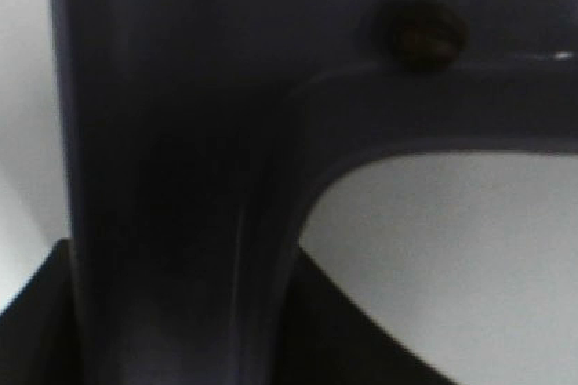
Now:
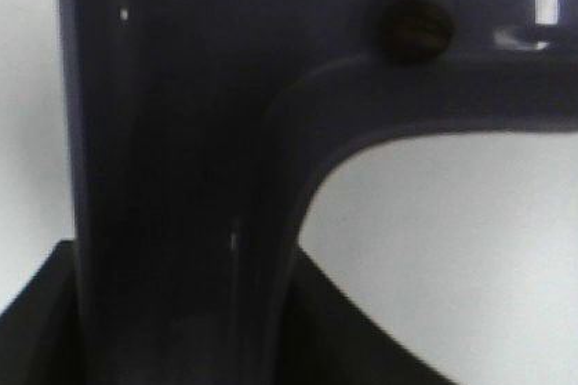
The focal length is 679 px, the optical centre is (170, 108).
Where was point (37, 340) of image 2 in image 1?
on the gripper
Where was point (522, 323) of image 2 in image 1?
out of view
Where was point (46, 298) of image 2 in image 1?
on the gripper
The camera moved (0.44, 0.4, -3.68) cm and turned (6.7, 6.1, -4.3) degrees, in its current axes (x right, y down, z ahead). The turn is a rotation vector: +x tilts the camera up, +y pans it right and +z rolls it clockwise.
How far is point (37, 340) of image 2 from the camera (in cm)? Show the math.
In image 1: it moves with the camera, so can't triangulate
Depth: about 8.4 cm
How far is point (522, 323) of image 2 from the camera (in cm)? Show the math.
In image 1: out of view, so can't triangulate
Depth: about 15.6 cm
